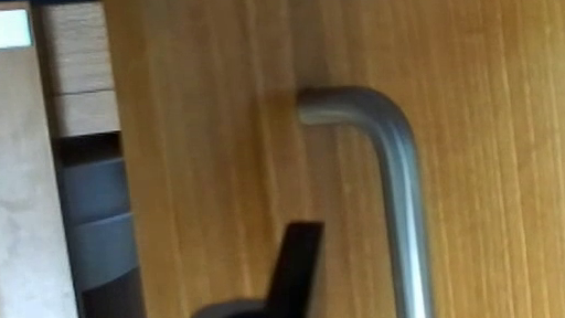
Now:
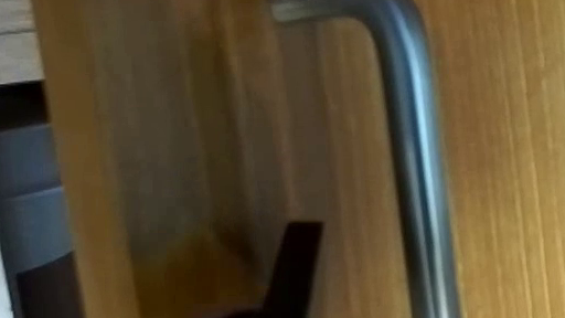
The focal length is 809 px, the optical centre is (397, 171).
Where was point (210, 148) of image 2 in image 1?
[246, 225]
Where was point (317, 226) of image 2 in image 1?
on the gripper
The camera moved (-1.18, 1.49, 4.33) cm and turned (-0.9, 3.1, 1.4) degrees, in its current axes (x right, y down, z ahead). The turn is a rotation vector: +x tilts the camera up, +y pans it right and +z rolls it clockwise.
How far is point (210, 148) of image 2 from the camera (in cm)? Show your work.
Match in image 1: (246, 225)
Lens distortion: small
Without the rotation = (246, 225) rotated by (0.9, -3.1, -1.4) degrees = (202, 217)
Shift in y = 217 - 148 = 69 px
Pixels from centre = 217 - 171 = 46 px
Depth = (focal length * move down - pixels from centre * move ahead) / shift = (809 * 1.49 - 46 * 4.33) / 69 = (1205.41 - 199.18) / 69 = 1006.23 / 69 = 14.6 cm
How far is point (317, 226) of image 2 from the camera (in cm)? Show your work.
Match in image 1: it moves with the camera, so can't triangulate
Depth by eye ~ 15.1 cm
